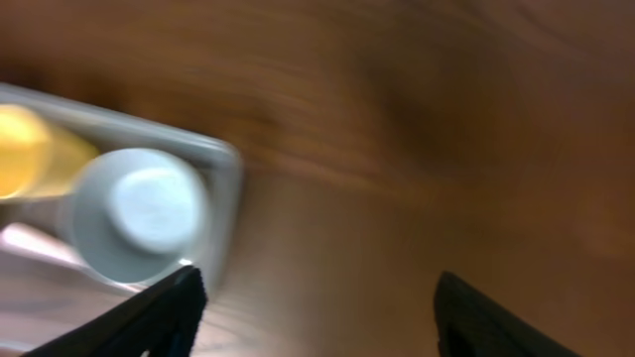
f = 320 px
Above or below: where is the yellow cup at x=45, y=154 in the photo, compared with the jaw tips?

above

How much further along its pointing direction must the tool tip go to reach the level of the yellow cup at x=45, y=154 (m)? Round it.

0.19 meters

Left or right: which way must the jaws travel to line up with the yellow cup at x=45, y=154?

left

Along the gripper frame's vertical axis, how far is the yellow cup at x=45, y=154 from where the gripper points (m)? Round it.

0.03 meters down

